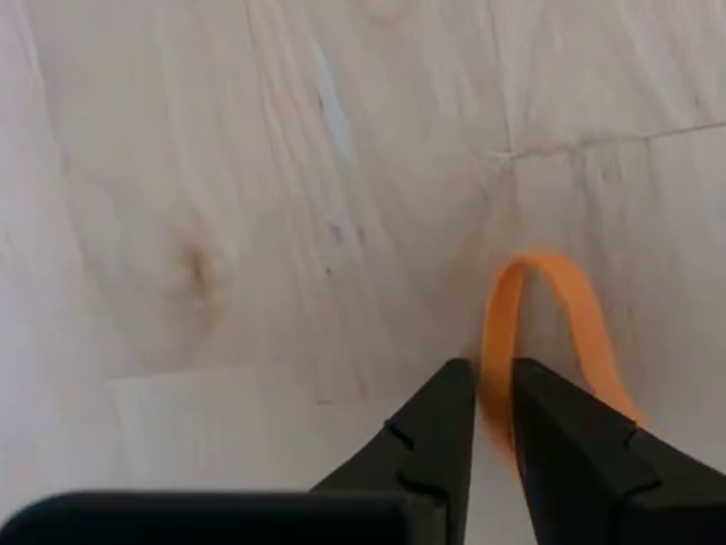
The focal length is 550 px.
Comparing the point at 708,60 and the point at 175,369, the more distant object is the point at 175,369.
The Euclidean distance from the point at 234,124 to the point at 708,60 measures seven centimetres.
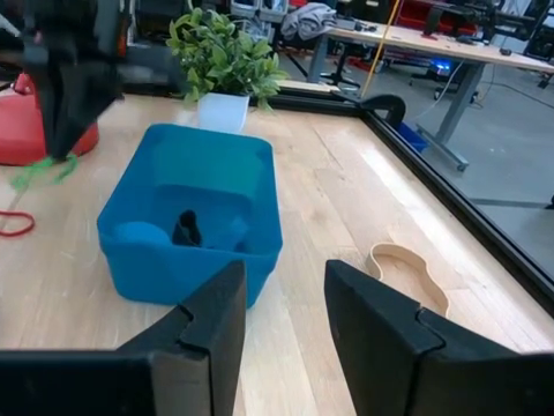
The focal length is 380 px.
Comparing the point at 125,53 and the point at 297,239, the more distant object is the point at 297,239.
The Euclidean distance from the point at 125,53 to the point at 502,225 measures two hundred forty-five centimetres.
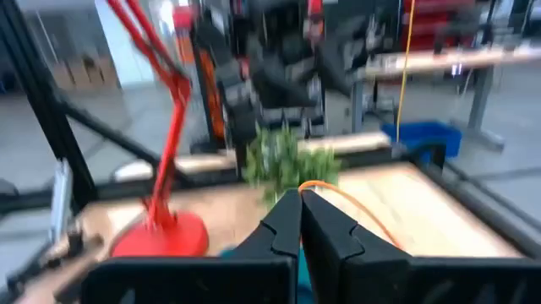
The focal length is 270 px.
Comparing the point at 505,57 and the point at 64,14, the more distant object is the point at 64,14.
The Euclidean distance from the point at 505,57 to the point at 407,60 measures seventy-two centimetres.
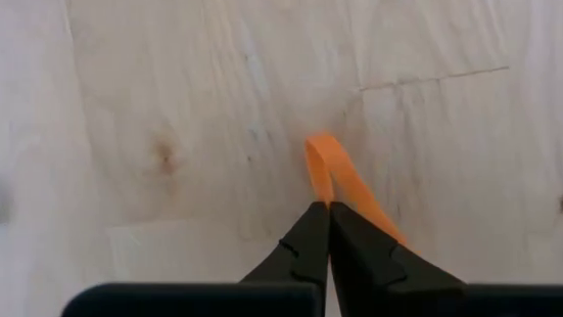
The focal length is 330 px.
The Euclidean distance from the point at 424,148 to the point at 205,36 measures nine centimetres.
